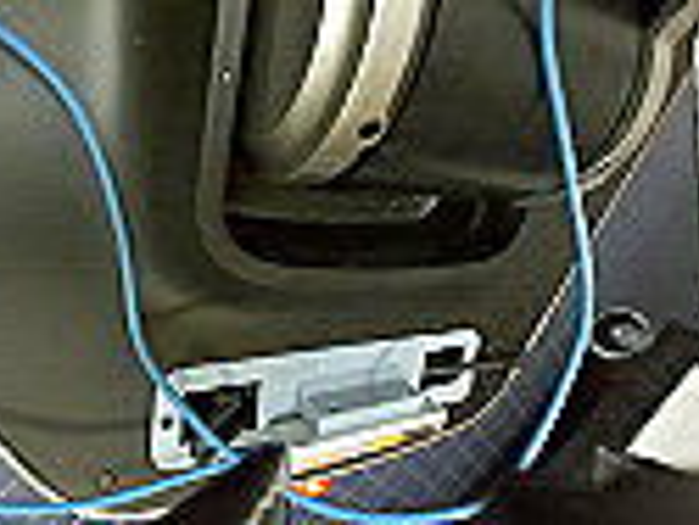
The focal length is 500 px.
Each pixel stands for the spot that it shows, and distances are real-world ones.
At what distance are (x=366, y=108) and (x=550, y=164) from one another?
0.107m

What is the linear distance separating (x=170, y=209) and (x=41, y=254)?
49 millimetres

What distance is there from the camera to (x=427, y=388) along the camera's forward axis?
1.080 ft

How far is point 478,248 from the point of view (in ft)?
1.017

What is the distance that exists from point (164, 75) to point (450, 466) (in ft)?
3.415

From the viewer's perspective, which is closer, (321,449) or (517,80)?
(517,80)

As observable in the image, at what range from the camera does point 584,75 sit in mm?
196

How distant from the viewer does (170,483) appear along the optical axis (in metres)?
0.217

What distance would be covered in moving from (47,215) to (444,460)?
1.004m

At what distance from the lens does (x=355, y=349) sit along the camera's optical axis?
286mm

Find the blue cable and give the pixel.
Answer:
(120,209)

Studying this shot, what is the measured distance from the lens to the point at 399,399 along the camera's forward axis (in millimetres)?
280

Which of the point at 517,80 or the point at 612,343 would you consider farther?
the point at 612,343

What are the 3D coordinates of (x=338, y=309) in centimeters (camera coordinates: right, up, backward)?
(-0.6, -2.6, -27.0)

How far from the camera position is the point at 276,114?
17.1 centimetres

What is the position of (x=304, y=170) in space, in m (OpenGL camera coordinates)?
(-0.016, 0.032, -0.176)

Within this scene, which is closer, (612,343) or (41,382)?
(41,382)

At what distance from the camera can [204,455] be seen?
23.5cm
